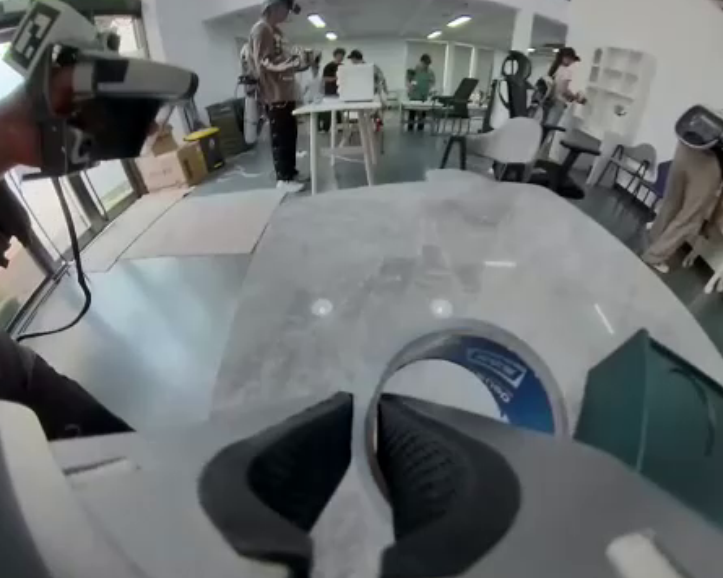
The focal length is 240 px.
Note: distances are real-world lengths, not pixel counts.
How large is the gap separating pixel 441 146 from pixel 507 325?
4.042 meters

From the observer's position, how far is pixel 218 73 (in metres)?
3.306

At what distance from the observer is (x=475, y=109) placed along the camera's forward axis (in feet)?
11.897

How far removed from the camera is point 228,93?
12.374ft

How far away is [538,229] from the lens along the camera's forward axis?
0.393 meters

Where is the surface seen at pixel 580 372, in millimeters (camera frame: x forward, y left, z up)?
(213, -243, -97)

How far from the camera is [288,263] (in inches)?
13.53

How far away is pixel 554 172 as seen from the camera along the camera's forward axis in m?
1.211

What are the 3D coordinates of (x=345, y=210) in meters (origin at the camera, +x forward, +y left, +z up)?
(0.439, 0.030, 0.146)

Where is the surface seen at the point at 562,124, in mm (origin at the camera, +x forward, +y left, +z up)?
(2536, -2984, 2391)

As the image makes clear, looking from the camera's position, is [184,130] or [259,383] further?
[184,130]

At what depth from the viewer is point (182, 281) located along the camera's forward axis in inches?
57.02

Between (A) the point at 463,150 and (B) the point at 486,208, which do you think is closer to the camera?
(B) the point at 486,208

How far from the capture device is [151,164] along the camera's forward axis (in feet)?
7.649

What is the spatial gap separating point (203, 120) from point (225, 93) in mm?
1351

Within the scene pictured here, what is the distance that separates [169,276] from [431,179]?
1.840 m

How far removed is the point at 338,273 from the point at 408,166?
9.543ft

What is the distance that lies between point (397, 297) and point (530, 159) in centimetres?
119.5

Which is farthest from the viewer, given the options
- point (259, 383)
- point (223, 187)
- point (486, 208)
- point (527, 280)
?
point (223, 187)

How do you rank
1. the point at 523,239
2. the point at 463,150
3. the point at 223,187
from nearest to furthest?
the point at 523,239
the point at 463,150
the point at 223,187

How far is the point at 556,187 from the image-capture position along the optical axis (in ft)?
3.885

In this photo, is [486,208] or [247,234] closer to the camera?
[486,208]

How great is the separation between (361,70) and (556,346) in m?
2.042
